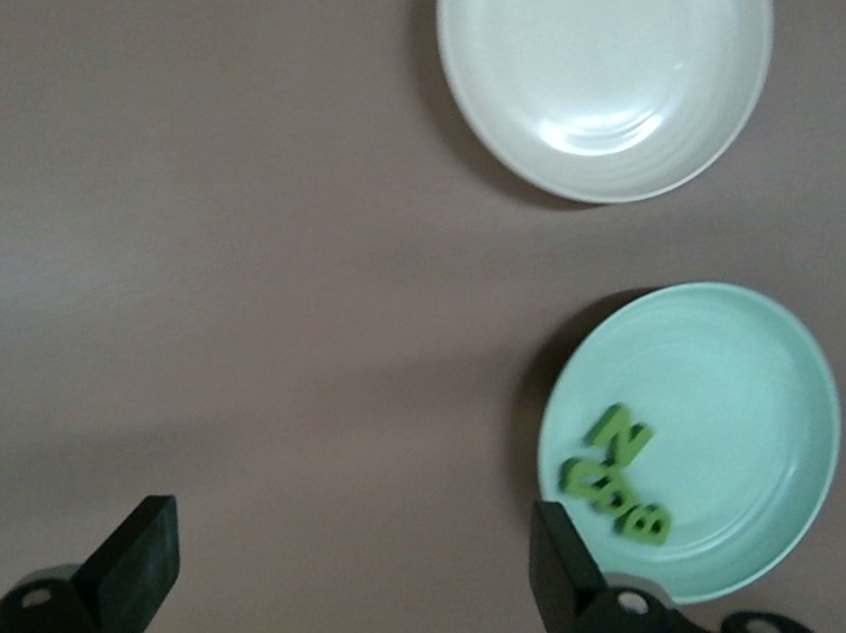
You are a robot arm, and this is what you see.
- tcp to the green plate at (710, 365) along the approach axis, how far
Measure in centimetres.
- Something like 22.2 centimetres.
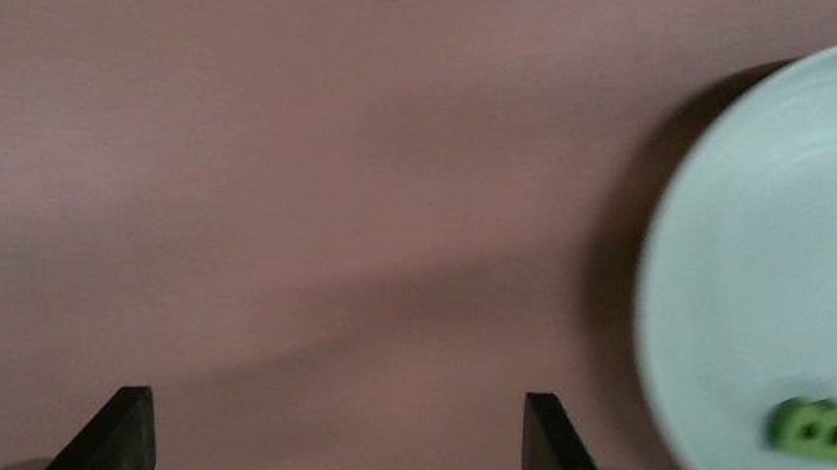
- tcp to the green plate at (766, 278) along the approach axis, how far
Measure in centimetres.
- Something like 9.1 centimetres.
